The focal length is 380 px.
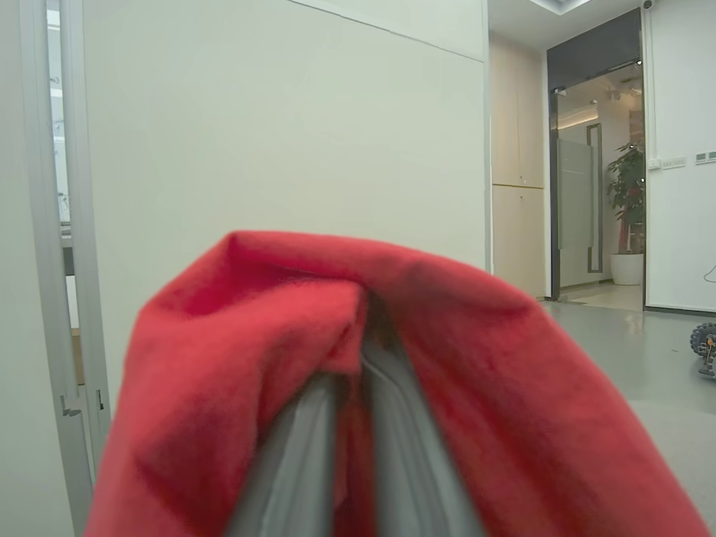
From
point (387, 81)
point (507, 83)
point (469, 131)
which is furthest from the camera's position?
point (507, 83)

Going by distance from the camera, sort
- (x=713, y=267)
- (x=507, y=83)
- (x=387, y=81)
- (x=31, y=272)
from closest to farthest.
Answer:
(x=31, y=272)
(x=387, y=81)
(x=713, y=267)
(x=507, y=83)

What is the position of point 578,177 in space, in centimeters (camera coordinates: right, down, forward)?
(220.1, -91.2, 383.9)

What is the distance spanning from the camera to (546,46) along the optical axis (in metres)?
3.71

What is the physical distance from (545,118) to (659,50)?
1.01 metres

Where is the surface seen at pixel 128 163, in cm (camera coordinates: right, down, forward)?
(-40.3, -18.6, 63.5)

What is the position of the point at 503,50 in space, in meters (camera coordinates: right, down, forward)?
(1.351, -2.023, 3.505)

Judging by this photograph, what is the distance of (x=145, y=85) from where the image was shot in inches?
25.30

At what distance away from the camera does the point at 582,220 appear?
3.89 m

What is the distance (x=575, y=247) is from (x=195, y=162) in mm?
4063

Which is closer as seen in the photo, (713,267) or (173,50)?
(173,50)

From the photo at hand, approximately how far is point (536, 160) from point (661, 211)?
44.90 inches

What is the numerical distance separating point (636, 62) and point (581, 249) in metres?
1.71

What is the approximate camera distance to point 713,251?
2853 millimetres

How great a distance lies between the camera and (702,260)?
9.564ft

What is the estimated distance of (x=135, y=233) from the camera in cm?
64.6

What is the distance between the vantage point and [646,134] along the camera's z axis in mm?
3153

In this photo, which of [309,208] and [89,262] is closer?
[89,262]

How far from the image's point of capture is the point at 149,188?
2.149ft

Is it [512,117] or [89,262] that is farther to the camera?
[512,117]

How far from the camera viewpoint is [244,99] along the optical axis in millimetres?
735

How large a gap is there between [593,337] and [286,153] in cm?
264.1

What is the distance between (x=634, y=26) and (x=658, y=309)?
7.843 ft
